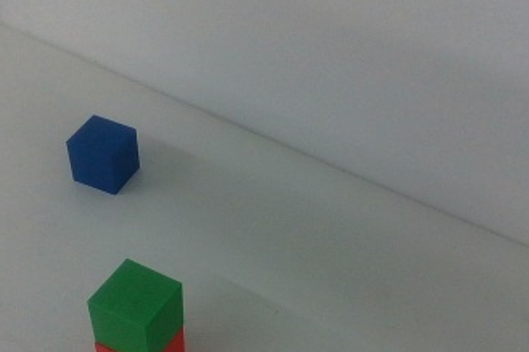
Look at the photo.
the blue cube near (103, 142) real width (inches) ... 3.0
